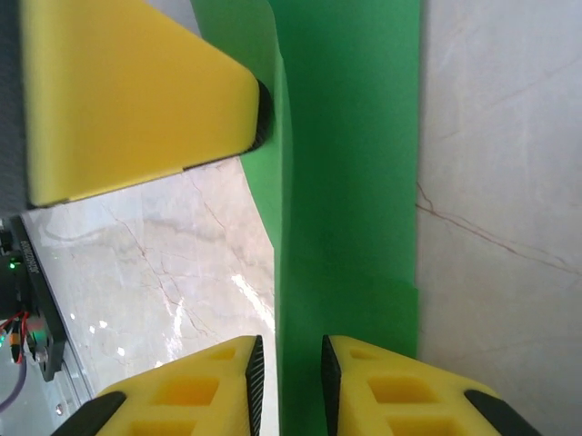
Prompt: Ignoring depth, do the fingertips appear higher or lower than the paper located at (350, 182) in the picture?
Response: In the picture, the fingertips appear lower than the paper located at (350, 182).

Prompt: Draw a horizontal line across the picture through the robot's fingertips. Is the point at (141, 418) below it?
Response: Yep.

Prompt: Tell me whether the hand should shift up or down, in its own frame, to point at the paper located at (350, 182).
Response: Move the gripper up.

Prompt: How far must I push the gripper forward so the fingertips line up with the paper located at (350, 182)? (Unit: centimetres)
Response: It's 1.8 centimetres.

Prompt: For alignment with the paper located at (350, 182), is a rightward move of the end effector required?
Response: Yep.

